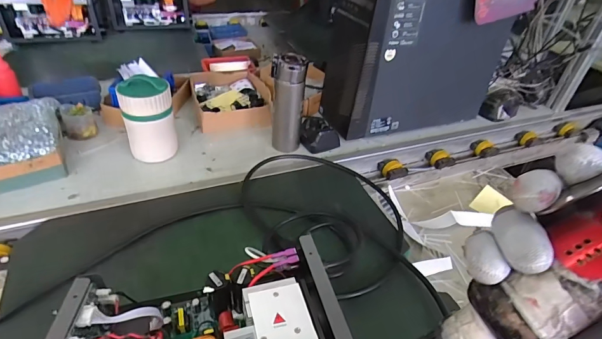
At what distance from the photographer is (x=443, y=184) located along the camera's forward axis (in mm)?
893

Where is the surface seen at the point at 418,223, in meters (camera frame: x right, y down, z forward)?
(0.253, 0.117, 0.766)

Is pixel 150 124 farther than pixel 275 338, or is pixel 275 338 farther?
pixel 150 124

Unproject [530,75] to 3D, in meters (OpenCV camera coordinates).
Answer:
(0.708, -0.289, 1.091)

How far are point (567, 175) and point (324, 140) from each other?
2.157 ft

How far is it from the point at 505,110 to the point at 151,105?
0.929m

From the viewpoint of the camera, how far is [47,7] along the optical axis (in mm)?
1162

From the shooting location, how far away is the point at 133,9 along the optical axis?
1347 millimetres

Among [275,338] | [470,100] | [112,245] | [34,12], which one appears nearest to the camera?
[275,338]

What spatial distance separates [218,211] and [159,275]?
0.139m

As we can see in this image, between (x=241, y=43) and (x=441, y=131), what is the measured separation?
94.8cm

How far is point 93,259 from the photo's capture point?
0.525 meters

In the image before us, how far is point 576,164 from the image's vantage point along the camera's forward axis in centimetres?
15.5

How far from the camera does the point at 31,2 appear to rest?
3.756 feet

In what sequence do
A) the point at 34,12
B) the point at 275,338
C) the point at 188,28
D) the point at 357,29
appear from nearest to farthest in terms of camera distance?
the point at 275,338 < the point at 357,29 < the point at 34,12 < the point at 188,28

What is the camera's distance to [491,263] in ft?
0.499

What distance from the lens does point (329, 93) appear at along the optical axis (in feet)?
2.974

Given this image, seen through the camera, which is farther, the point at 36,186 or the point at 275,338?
the point at 36,186

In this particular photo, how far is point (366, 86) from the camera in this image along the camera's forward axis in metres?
0.782

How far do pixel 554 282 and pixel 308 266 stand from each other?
0.245 meters

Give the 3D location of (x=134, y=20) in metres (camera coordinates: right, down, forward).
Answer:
(-0.640, -0.574, 1.365)

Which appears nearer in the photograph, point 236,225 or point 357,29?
point 236,225

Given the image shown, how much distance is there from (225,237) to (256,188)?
0.133 m
